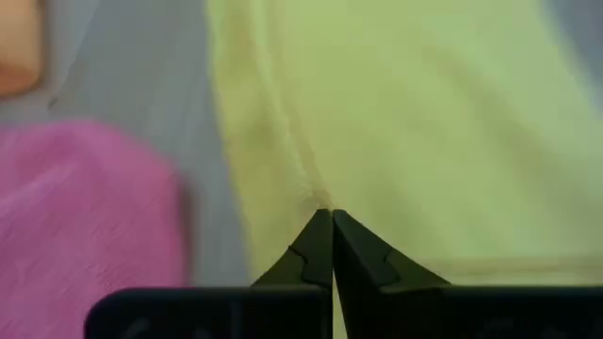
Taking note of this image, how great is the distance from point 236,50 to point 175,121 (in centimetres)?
5.2

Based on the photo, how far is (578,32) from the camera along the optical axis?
19.3cm

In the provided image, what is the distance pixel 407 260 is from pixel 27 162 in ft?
0.553

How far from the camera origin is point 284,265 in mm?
67

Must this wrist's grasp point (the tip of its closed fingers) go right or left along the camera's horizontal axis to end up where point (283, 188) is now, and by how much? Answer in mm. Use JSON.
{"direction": "left", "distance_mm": 20}

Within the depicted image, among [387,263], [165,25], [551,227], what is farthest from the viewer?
[165,25]

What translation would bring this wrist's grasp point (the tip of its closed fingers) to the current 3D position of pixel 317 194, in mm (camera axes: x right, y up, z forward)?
(-4, 9, 33)

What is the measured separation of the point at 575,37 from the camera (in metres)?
0.192

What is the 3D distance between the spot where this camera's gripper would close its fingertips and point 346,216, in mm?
12

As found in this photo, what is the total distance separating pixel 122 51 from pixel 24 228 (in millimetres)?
102

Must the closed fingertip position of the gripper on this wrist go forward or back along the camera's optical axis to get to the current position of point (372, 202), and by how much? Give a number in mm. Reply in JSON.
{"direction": "forward", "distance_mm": 35}

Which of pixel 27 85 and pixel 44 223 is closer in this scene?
pixel 44 223

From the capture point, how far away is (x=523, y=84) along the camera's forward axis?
172mm

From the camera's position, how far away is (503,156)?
157mm

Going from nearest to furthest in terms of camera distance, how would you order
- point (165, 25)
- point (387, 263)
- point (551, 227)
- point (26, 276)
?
point (387, 263)
point (26, 276)
point (551, 227)
point (165, 25)

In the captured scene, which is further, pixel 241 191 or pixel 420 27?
pixel 420 27

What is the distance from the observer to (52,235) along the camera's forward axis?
13.1 cm

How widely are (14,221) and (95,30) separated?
0.111 m

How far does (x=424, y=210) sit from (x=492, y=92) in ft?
0.266

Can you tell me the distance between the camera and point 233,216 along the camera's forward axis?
0.479 ft

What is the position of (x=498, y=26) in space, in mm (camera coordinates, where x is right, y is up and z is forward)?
(120, 89, 185)

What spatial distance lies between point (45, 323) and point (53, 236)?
3.5 cm

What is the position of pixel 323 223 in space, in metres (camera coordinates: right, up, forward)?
(0.006, -0.016, 0.093)

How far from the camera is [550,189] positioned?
15.3 centimetres

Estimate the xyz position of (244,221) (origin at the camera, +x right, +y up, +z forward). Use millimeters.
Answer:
(-28, -24, 145)

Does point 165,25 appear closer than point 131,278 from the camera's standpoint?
No

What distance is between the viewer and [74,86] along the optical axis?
0.529 feet
